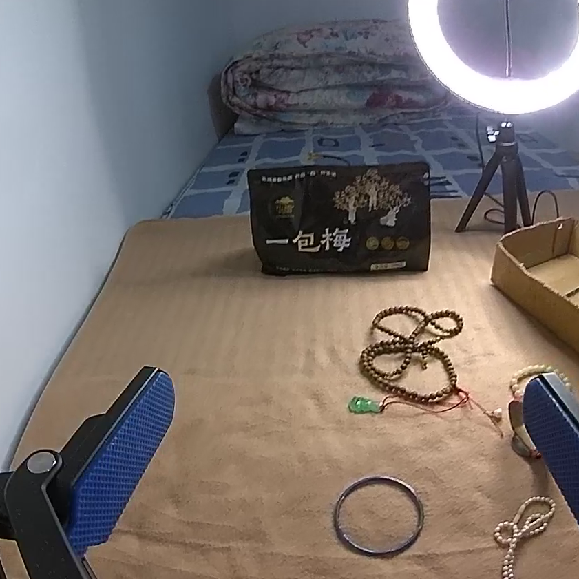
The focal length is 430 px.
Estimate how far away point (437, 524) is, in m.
0.275
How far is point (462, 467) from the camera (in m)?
0.315
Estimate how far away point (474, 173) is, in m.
0.906
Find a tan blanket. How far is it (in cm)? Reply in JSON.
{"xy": [222, 541], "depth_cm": 26.5}
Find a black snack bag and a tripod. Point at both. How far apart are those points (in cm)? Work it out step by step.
Black snack bag: at (325, 218), depth ≈ 54.9 cm
Tripod: at (505, 159), depth ≈ 54.1 cm
Offset in the image plane ≈ 25.8 cm
Depth offset = 54.9 - 54.1 = 0.8 cm
Total distance = sqrt(offset in the image plane^2 + depth offset^2) = sqrt(25.8^2 + 0.8^2) = 25.8 cm
